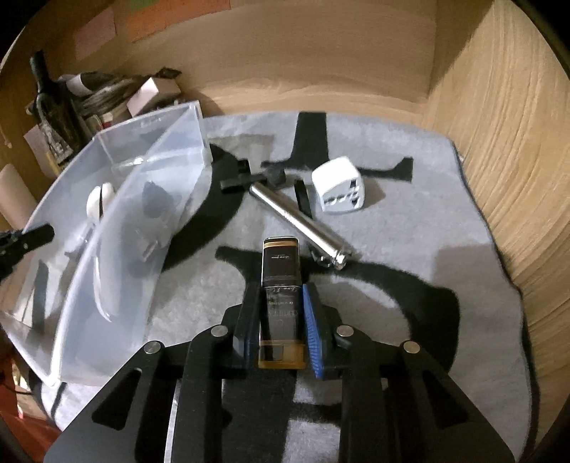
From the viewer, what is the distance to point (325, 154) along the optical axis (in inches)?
9.14

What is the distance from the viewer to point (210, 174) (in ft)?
0.739

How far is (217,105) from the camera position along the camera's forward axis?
33.3 centimetres

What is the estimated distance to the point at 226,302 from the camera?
13.9 centimetres

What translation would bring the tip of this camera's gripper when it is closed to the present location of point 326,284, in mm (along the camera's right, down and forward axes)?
(30, -5, 12)

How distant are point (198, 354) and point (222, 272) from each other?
0.094m

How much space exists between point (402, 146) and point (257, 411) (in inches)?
11.81

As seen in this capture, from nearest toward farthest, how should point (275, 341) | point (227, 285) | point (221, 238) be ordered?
point (275, 341) < point (227, 285) < point (221, 238)

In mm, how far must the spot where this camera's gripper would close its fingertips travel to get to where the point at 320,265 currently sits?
38

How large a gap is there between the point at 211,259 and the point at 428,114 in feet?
1.239

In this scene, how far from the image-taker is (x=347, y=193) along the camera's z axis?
16.4cm

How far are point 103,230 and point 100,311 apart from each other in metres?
0.044

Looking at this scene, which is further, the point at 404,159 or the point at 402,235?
the point at 404,159

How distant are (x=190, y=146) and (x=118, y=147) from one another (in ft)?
0.426

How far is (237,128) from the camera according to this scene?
0.279 m

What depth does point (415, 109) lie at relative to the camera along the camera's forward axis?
0.894ft

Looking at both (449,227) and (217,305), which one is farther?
(449,227)

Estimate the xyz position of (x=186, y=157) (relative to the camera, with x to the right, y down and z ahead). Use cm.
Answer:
(-9.0, -7.6, 18.8)

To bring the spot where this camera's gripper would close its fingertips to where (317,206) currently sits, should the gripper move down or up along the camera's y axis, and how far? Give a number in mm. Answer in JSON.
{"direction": "up", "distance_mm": 62}

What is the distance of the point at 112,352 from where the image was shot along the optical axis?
8.6cm

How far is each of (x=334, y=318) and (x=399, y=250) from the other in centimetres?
9.9

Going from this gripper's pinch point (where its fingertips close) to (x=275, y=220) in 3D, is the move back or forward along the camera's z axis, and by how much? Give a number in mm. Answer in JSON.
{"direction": "forward", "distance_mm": 50}

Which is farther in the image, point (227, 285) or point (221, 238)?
point (221, 238)

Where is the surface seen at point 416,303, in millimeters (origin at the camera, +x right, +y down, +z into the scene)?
(94, 46, 124)

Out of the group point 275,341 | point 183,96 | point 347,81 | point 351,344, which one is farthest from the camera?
point 183,96

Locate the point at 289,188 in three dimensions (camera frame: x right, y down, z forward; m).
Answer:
(0.009, -0.044, 0.200)

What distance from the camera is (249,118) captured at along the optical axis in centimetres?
29.4
